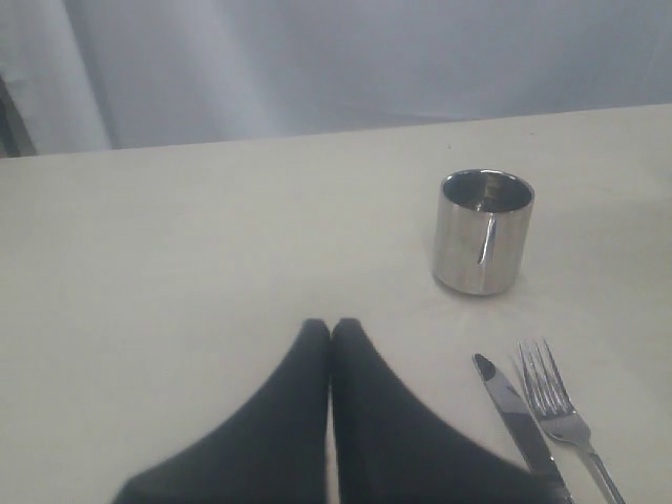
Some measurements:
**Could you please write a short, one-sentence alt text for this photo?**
A shiny metal cup, a knife and a fork rest on a pale tabletop in front of a gripper.

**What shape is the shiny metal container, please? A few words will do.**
An open-topped cylinder

**Ranking point (84, 379) and the point at pixel (158, 263) by distance from the camera, which comes out farther?**
Comparing how far point (84, 379) and the point at pixel (158, 263) are from the camera, the farther is the point at pixel (158, 263).

**How far apart are point (84, 379) and the point at pixel (158, 263) in real space, point to point?**
Point (84, 379) and the point at pixel (158, 263) are 12.9 centimeters apart.

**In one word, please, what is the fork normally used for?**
Eating

